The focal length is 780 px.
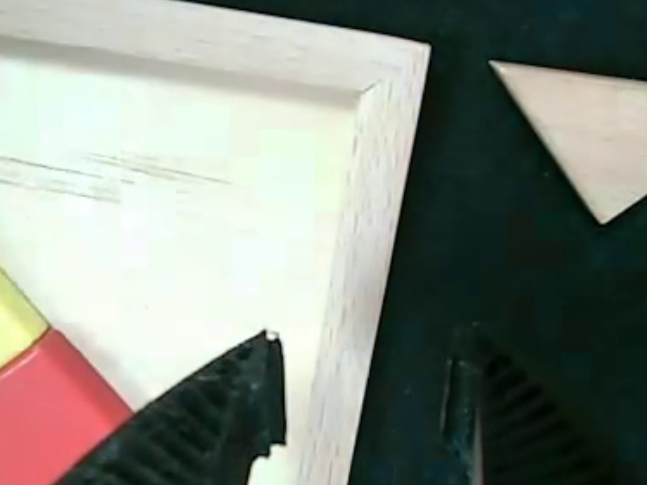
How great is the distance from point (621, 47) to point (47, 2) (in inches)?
3.83

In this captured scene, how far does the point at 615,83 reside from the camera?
130 mm

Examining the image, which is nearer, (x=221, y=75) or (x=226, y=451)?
(x=226, y=451)

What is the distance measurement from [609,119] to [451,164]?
0.090 feet

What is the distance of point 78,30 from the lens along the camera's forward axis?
133 mm

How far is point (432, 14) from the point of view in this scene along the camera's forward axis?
13.4 centimetres

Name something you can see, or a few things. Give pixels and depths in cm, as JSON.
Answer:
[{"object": "wood triangle", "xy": [627, 132], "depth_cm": 13.2}]

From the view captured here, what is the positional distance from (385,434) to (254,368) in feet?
0.158

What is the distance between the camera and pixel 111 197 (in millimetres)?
142

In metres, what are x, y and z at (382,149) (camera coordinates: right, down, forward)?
(0.010, -0.016, 0.136)

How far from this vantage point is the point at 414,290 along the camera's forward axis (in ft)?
0.484

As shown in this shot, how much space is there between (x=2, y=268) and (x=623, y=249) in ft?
0.378

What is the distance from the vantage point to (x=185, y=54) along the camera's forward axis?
0.133m

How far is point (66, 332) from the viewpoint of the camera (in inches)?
5.86

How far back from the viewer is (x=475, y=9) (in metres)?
0.133

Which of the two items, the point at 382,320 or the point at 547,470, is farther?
the point at 382,320

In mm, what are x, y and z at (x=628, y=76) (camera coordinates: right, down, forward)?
(53, -29, 136)
